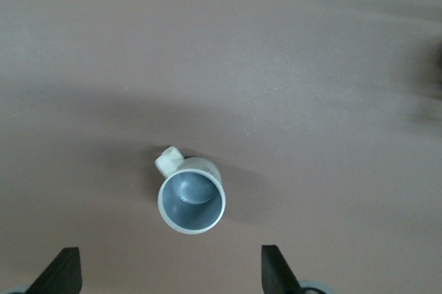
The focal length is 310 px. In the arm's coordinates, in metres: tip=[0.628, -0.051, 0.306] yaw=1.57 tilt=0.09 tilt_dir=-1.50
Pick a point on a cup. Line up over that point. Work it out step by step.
Cup: pixel (192, 199)
Where the gripper would land: (201, 152)
Error right in the image ~ -0.014 m
Error up in the image ~ -0.071 m
Image right, in the arm's axes = (cos(yaw), sin(yaw)) = (cos(1.57), sin(1.57)) = (0.001, 1.000)
Image up, in the arm's axes = (-sin(yaw), cos(yaw)) = (-1.000, 0.001)
Move = error right * image right + error up * image up = -0.014 * (0.001, 1.000) + (-0.071) * (-1.000, 0.001) = (0.071, -0.014) m
Goal = tip + move = (0.628, -0.051) + (0.071, -0.014) = (0.699, -0.065) m
Length of the move = sqrt(0.071**2 + (-0.014)**2) = 0.072 m
Lined up before the move (within 0.02 m)? 0.072 >= 0.02, so no
